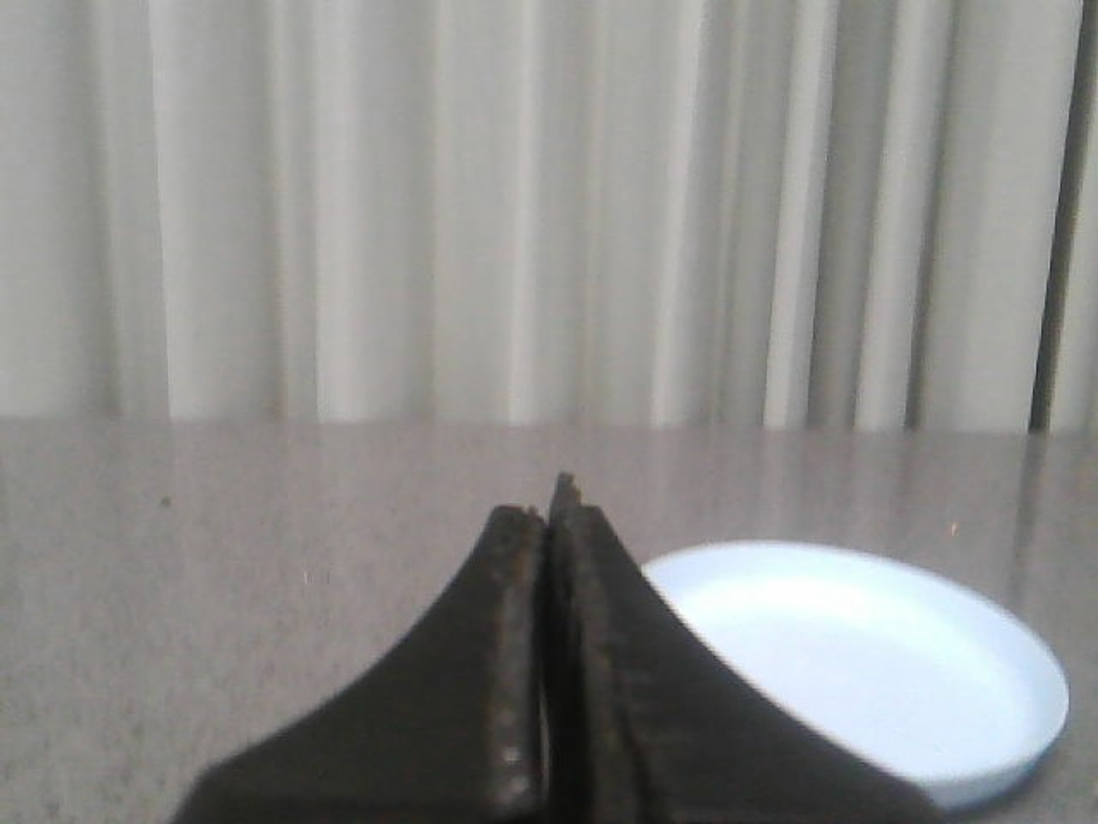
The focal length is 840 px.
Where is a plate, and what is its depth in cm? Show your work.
Location: (898, 661)
Edges: (705, 546), (1044, 751)
Span in pixels = √((1044 − 705)² + (751 − 546)²) = 396 px
True span ≈ 18.0 cm
Depth = focal length × true span ÷ span in pixels = 840 × 18.0 ÷ 396 = 38.2 cm
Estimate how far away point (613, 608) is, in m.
0.089
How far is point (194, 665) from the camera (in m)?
0.364
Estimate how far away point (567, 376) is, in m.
0.779
